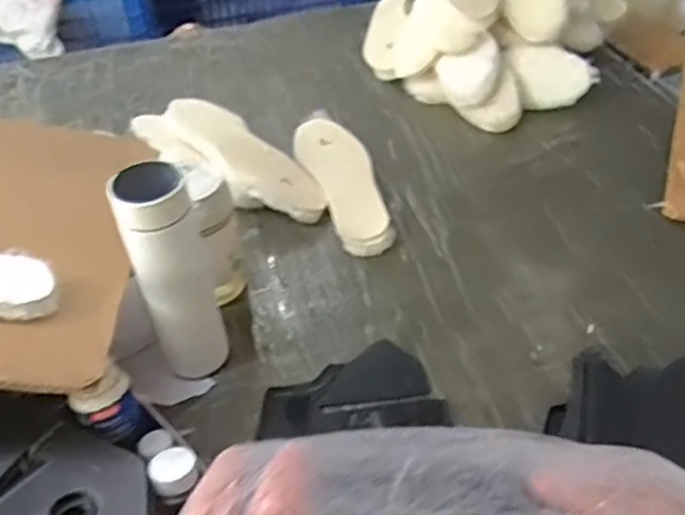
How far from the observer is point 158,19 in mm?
2174

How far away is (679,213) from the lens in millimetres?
813

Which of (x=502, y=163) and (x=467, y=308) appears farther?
(x=502, y=163)

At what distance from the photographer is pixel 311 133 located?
947 millimetres

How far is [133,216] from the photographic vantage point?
55.6 cm

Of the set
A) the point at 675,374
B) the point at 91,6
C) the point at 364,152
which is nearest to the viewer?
the point at 675,374

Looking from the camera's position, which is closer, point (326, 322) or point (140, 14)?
point (326, 322)

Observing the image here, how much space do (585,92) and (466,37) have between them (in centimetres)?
18.6

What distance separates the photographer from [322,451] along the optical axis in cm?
25.3

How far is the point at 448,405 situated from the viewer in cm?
66.3

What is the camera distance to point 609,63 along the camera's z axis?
42.15 inches

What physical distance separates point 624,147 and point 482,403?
467mm

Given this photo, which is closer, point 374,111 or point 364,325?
point 364,325

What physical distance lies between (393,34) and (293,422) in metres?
0.665

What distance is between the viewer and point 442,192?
887 mm

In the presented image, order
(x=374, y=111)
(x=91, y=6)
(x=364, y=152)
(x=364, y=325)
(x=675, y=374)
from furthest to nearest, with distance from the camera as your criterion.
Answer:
(x=91, y=6), (x=374, y=111), (x=364, y=152), (x=364, y=325), (x=675, y=374)

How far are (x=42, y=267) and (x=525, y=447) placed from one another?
1.406ft

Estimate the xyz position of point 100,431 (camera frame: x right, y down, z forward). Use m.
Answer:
(-0.205, 0.147, 0.583)

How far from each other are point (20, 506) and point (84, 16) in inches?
60.77

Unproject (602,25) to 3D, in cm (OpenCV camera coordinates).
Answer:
(40.1, -35.7, 106.3)

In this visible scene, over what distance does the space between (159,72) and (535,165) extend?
0.602 meters

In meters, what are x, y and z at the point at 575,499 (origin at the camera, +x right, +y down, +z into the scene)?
(0.094, 0.098, 0.278)

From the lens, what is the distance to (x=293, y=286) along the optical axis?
0.780m
